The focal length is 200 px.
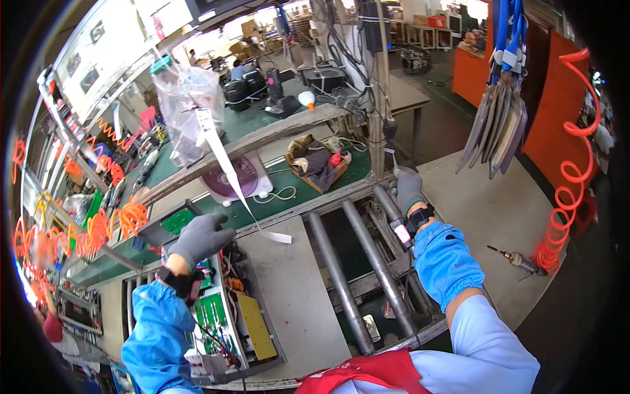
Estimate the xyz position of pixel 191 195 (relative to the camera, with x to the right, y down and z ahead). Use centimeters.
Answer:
(-76.2, 1.4, 106.0)

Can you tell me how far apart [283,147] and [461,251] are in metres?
1.044

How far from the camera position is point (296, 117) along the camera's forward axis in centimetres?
54.9

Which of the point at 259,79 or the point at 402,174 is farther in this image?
the point at 259,79

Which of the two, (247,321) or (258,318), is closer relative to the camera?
(247,321)

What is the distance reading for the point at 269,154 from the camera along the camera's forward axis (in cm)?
120.5

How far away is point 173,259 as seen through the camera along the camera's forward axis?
0.234 m

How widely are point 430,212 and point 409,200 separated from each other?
5.4cm

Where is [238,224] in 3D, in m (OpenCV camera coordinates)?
(-0.354, 0.142, 0.858)

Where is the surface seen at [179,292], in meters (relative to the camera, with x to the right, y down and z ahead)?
(-0.207, 0.149, 0.223)

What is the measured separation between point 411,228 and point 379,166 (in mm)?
428

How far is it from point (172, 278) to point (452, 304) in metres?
0.442

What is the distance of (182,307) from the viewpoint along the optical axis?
20.8 cm

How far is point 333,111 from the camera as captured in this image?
57.0 centimetres

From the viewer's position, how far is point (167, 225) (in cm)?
48.1

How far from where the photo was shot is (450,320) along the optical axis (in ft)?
0.748

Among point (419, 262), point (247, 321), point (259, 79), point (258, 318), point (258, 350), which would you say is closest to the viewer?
point (419, 262)

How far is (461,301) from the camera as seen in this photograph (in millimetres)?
225

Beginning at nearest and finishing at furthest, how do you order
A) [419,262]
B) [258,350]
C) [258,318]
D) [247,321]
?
1. [419,262]
2. [258,350]
3. [247,321]
4. [258,318]

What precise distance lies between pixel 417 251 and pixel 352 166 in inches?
24.48

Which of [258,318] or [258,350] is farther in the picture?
[258,318]

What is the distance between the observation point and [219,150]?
42.8 cm

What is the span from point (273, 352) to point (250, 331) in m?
0.125
